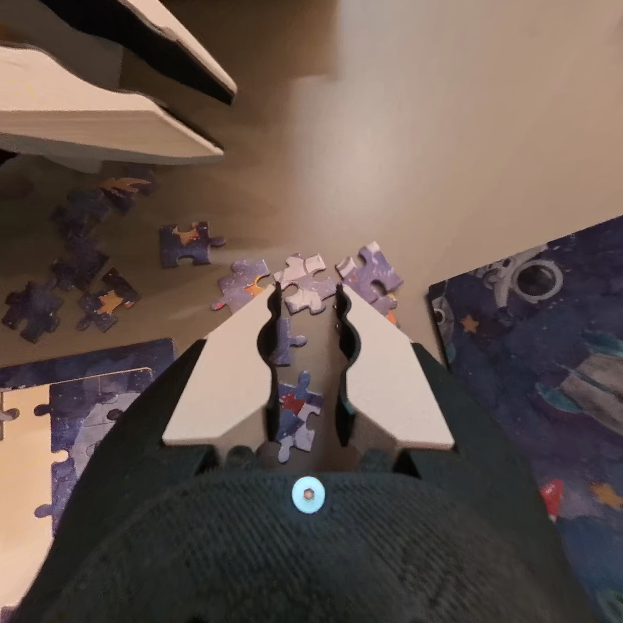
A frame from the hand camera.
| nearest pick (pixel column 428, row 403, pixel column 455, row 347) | pixel column 428, row 403 |
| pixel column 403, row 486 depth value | 51 millimetres |
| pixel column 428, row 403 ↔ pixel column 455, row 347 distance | 83 millimetres |
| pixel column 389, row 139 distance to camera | 172 millimetres |
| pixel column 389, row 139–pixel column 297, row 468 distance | 207 millimetres |
